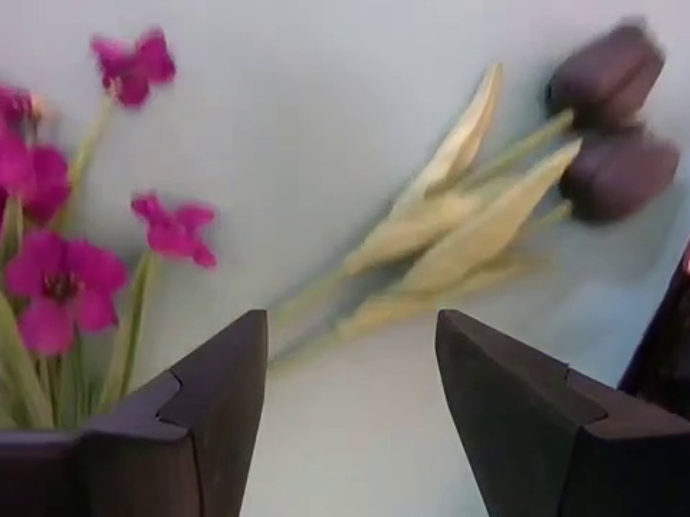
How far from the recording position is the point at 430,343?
20.7 cm

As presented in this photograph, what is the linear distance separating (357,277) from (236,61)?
0.326 feet

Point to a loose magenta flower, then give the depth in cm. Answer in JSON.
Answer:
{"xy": [7, 244], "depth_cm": 14.4}

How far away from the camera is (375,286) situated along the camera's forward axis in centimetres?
19.8

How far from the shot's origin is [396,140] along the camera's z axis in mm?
197

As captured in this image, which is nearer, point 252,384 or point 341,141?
point 252,384

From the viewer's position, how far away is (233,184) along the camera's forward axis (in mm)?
185

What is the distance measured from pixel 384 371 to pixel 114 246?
123 millimetres

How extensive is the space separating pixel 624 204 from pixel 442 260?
7.2 centimetres

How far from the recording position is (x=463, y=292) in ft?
0.631

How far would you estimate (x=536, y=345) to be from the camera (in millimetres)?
217

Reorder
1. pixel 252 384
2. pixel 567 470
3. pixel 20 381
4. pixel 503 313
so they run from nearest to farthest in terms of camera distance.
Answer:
pixel 567 470, pixel 252 384, pixel 20 381, pixel 503 313

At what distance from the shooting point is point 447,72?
7.82 inches

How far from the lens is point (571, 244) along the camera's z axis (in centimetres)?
21.4

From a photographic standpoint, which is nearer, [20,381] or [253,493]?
[20,381]

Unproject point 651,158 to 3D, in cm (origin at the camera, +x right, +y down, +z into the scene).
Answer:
(12.1, -3.9, 18.9)

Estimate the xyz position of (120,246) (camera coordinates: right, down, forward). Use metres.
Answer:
(-0.088, -0.005, 0.178)

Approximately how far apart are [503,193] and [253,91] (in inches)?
4.12
